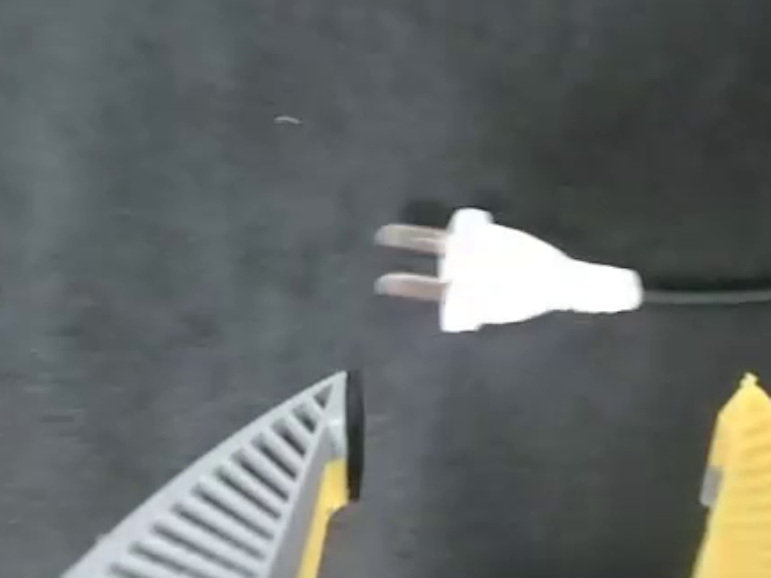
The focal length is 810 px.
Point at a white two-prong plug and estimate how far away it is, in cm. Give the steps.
Location: (508, 274)
Endpoints: (500, 225), (513, 322)
Size in pixels = sqrt((513 - 500)^2 + (322 - 225)^2) = 98 px
Actual size: about 2.1 cm
Depth = focal length * actual size / size in pixels = 810 * 2.1 / 98 = 17.4 cm
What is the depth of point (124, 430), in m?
0.19
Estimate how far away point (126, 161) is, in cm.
17.2
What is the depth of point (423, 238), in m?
0.18
